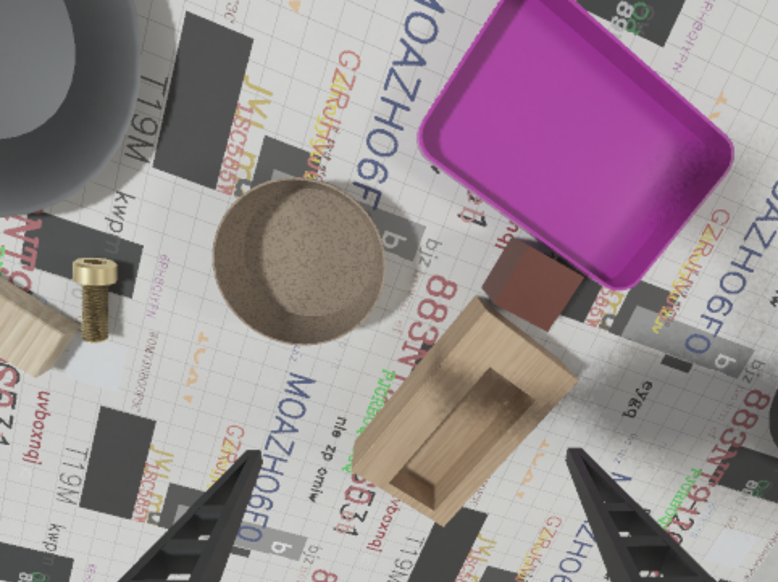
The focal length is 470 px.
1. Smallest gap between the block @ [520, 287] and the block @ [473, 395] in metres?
0.005
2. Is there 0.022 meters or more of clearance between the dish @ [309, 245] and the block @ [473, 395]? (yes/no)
Yes
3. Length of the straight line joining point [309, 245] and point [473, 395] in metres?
0.125
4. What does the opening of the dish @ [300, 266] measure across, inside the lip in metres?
0.078
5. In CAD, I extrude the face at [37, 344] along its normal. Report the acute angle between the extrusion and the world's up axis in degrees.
0
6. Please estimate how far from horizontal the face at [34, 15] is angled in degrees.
0
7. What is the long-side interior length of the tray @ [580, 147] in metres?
0.136
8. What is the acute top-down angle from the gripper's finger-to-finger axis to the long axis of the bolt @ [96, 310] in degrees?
79
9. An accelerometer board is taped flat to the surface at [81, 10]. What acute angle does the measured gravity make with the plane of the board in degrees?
64
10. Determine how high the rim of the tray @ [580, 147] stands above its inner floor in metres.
0.018
